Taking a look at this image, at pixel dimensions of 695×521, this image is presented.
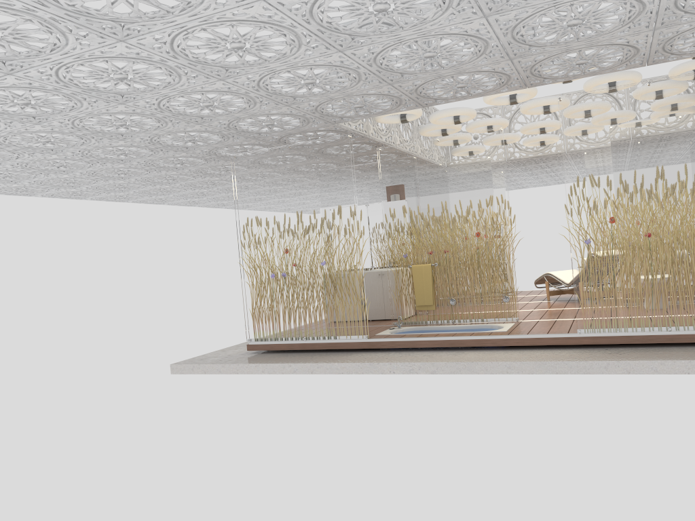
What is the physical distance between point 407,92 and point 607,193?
2398 mm

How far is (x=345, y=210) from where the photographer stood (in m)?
7.65

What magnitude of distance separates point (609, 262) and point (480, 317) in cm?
221

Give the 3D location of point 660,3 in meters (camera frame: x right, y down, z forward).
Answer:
(2.40, -1.97, 4.61)

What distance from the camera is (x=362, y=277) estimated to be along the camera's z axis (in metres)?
7.68

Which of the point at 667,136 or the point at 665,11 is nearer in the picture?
the point at 665,11

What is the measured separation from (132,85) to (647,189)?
17.1 ft

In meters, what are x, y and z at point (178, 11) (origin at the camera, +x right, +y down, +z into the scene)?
(-1.13, -1.66, 4.01)

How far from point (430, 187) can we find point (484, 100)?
137 cm

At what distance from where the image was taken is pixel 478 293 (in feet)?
27.1

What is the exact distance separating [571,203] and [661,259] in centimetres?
107

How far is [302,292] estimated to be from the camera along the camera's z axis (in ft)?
26.1

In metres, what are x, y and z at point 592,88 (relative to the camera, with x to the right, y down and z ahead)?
(3.28, -2.31, 8.07)

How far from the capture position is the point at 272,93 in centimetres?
616

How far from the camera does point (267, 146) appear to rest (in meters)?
8.98

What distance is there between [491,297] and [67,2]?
6169 millimetres

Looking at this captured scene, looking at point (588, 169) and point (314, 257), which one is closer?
point (588, 169)

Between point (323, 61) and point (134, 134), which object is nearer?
point (323, 61)

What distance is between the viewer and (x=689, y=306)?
615 centimetres

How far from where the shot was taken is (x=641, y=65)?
6293 mm

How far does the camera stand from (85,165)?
9168mm

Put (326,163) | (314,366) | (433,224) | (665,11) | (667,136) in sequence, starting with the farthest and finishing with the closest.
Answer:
1. (433,224)
2. (326,163)
3. (314,366)
4. (667,136)
5. (665,11)

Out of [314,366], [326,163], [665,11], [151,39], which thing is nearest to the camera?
[151,39]
